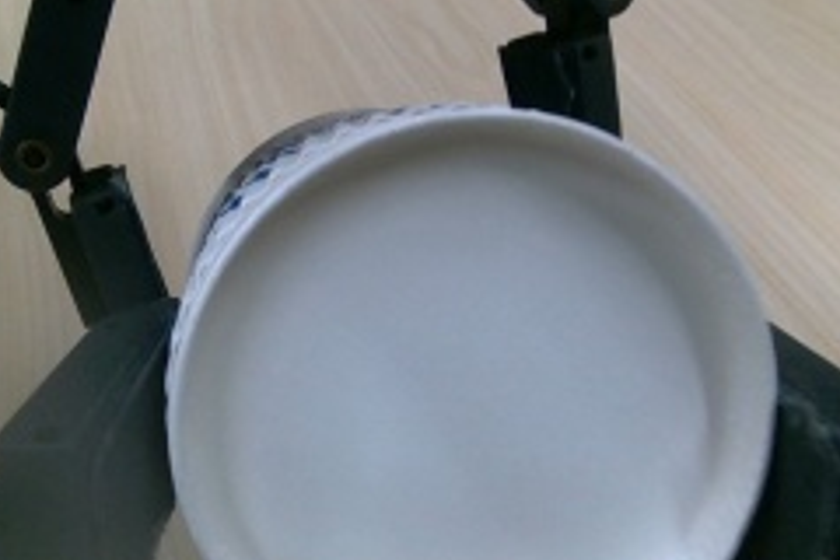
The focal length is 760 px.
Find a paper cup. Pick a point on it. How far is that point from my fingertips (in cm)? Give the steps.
Where the fingertips would meet: pixel (412, 348), depth ≈ 11.2 cm
Paper cup: pixel (474, 365), depth ≈ 7.4 cm
Forward = object depth - fingertip depth = 7.4 - 11.2 = -3.8 cm
Right of the fingertips ≈ 0.3 cm
Down from the fingertips ≈ 0.0 cm
Total distance = √(forward² + right² + down²) = √((-3.8)² + 0.3² + 0.0²) = 3.8 cm
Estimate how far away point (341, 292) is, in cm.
7.3
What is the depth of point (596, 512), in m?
0.076
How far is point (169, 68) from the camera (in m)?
0.360
